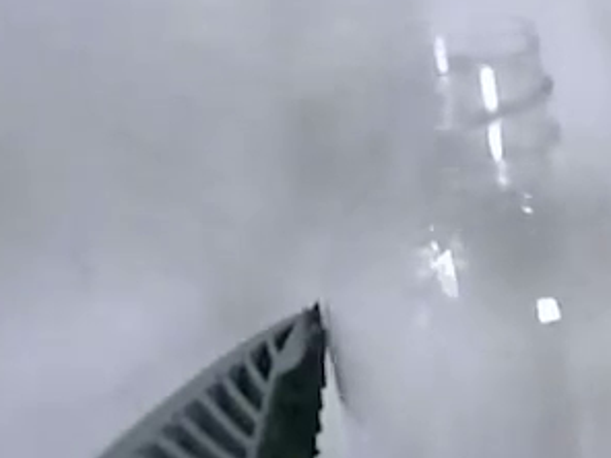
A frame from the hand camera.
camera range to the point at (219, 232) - 14.4cm
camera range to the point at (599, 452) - 14.9cm
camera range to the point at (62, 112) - 13.9cm
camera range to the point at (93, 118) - 13.9cm
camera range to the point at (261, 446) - 10.6cm
